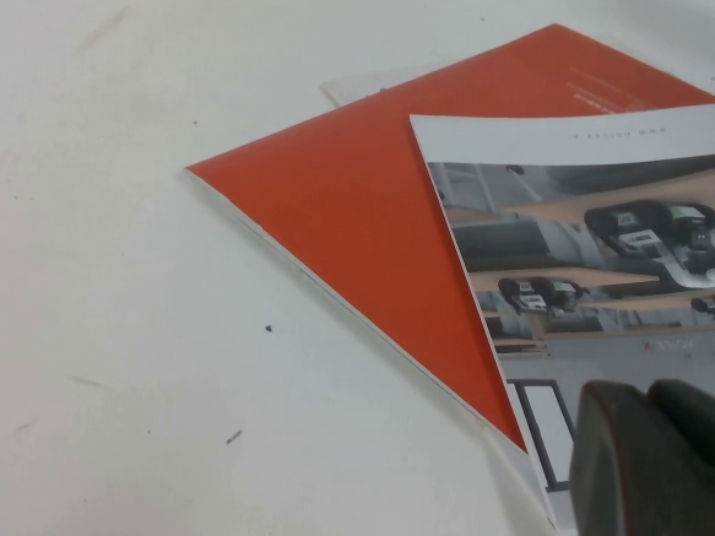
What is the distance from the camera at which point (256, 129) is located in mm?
371

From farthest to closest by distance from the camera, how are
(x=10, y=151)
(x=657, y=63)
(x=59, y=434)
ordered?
(x=657, y=63) → (x=10, y=151) → (x=59, y=434)

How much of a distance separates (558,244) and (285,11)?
225 millimetres

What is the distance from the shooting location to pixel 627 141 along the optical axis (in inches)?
15.08

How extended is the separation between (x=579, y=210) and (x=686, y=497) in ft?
0.93

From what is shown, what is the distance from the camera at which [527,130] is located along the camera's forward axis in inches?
15.16

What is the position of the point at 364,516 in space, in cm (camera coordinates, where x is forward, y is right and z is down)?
(24.4, 0.2, 8.2)

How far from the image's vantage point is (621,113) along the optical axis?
403 millimetres

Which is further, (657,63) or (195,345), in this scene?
(657,63)

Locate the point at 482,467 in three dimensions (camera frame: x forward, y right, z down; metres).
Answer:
(0.257, 0.043, 0.069)

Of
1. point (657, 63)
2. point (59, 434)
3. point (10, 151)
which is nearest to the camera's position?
point (59, 434)

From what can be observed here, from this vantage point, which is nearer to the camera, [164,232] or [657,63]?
[164,232]

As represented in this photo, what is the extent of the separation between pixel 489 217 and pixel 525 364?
8.3 cm

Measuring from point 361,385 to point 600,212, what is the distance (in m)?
0.15

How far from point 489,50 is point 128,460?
1.014ft

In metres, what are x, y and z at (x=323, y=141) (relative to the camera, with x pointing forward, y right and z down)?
(0.364, -0.017, -0.062)

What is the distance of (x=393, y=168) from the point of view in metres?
0.36

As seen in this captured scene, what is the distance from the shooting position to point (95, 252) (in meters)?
0.31

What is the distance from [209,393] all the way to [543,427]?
12.0 cm

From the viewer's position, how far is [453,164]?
36.2 centimetres

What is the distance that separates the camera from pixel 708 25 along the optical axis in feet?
1.58

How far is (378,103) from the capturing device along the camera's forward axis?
0.39 m

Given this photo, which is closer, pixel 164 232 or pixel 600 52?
pixel 164 232
